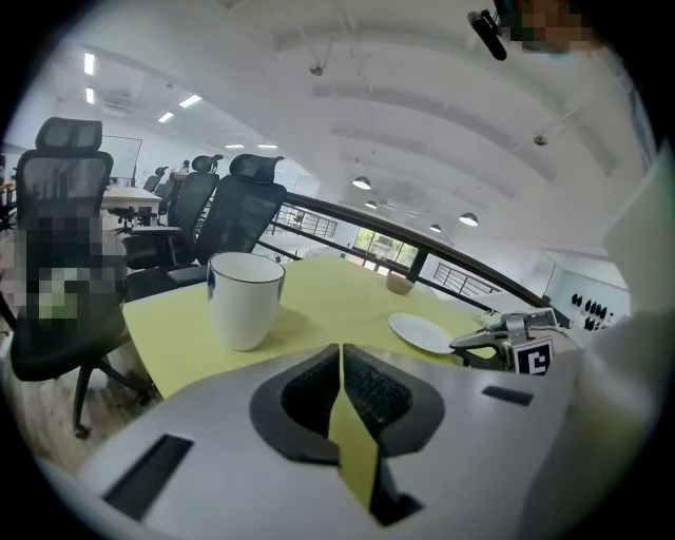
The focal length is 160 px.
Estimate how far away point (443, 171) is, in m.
3.421
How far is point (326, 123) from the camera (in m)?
3.185
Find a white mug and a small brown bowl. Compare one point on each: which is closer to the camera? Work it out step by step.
White mug: at (244, 300), depth ≈ 12.4 cm
Small brown bowl: at (398, 281), depth ≈ 53.7 cm
Compare the depths: 12.4 < 53.7
Closer to the camera: white mug
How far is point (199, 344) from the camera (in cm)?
12.8
